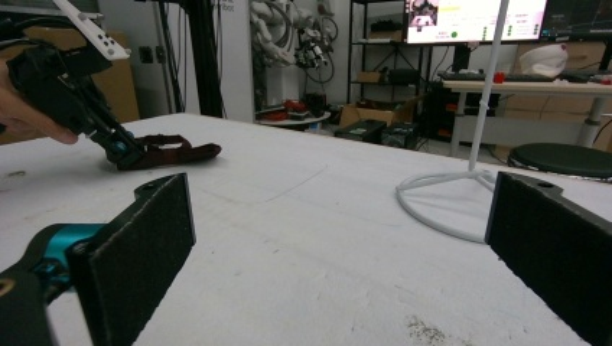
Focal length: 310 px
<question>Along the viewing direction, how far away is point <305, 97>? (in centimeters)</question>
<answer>361.6 centimeters</answer>
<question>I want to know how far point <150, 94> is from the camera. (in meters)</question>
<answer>2.306 meters</answer>
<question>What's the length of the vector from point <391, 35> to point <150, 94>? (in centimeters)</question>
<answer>220.6 centimeters</answer>
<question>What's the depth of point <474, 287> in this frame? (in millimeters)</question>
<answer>187 millimeters</answer>
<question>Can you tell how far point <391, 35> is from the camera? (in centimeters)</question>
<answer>298.7 centimeters</answer>
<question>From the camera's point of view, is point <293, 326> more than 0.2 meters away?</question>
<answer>nope</answer>
